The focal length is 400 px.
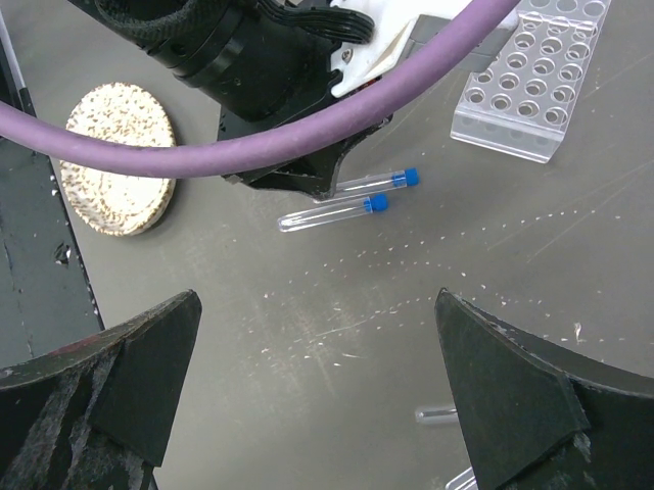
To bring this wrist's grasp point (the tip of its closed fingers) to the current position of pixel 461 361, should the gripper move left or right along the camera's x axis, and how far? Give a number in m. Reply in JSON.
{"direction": "right", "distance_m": 0.045}

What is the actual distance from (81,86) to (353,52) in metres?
0.372

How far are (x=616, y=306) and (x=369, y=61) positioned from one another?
9.20 inches

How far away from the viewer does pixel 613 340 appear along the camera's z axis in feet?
0.850

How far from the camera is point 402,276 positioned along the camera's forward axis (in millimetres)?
297

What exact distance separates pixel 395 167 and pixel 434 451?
0.682 ft

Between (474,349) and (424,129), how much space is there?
9.86 inches

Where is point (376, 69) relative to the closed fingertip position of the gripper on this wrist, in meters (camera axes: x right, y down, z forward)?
(0.024, -0.092, 0.012)

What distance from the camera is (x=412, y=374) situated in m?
0.277

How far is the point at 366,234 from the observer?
310mm

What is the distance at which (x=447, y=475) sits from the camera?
25.5 centimetres

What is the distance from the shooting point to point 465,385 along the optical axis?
120 mm

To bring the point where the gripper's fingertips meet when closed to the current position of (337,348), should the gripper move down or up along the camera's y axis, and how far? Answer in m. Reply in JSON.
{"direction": "down", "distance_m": 0.053}

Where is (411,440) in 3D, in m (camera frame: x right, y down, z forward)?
(0.056, 0.128, 0.265)

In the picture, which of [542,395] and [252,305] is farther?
[252,305]

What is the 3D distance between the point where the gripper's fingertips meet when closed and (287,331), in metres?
0.160

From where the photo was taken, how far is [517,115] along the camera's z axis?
27.9 centimetres

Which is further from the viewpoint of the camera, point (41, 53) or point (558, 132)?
point (41, 53)

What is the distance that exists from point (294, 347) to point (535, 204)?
0.207m

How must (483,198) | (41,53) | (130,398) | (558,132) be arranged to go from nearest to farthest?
1. (130,398)
2. (558,132)
3. (483,198)
4. (41,53)

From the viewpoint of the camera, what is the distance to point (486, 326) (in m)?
0.107

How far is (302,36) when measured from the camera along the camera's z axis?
177 mm

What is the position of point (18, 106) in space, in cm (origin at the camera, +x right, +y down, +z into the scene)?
(-32.3, -14.9, 41.5)

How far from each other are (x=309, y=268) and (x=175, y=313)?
0.618ft

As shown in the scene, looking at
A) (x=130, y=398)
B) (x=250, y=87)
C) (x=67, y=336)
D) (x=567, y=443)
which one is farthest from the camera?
(x=67, y=336)

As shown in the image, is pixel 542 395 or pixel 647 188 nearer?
pixel 542 395

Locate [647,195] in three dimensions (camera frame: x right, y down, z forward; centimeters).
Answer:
(22.7, -3.7, 28.0)
